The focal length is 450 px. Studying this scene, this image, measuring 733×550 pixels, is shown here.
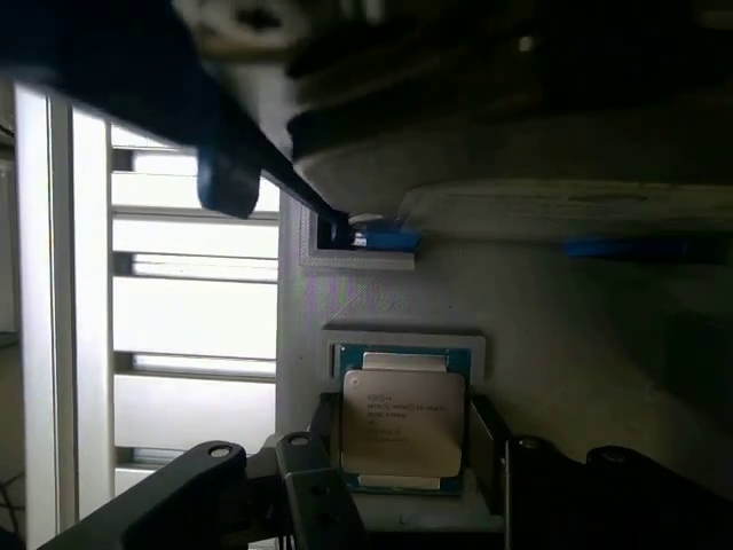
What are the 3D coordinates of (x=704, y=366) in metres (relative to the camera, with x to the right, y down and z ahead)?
(0.111, 0.028, 0.146)

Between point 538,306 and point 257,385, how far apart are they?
0.365ft

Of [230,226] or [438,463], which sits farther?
[230,226]

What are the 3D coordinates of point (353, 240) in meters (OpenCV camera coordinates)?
(-0.004, -0.014, 0.154)

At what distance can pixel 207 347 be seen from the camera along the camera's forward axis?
177mm

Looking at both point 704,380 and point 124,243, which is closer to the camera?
point 704,380

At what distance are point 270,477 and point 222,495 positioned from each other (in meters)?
0.011

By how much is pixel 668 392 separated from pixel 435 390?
9.0 centimetres

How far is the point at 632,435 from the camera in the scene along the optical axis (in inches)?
6.59

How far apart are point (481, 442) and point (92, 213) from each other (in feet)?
0.537

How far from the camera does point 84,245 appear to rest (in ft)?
0.574

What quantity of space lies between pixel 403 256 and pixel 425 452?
0.067m

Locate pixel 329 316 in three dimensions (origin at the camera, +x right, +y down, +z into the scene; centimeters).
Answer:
(-1.3, 1.3, 16.7)

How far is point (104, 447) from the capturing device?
0.181 meters

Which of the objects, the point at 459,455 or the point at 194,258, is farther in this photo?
the point at 194,258

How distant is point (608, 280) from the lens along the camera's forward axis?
16.3cm

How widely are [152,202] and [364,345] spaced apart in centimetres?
9.8

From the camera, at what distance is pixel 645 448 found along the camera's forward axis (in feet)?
0.550

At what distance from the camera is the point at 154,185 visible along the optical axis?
0.172 metres

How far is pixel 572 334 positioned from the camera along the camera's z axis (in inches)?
6.48

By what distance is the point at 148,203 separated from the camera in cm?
17.3
